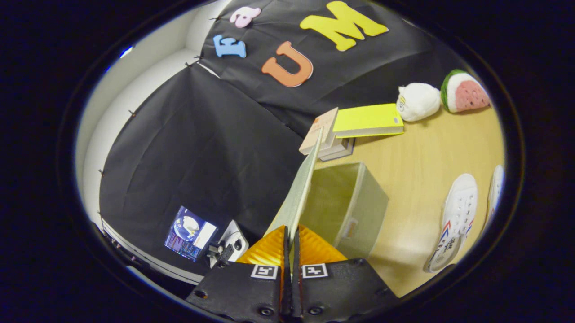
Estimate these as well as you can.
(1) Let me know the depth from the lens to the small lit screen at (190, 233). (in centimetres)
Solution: Approximately 72.2cm.
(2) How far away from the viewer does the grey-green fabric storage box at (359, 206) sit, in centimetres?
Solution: Approximately 21.6cm.
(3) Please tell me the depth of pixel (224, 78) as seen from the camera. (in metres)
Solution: Approximately 0.936m.
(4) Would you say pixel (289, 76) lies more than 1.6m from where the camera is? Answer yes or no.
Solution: No.
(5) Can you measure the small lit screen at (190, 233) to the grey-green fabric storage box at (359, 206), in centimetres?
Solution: Approximately 108.9cm.
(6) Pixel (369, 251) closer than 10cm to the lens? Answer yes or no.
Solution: No.
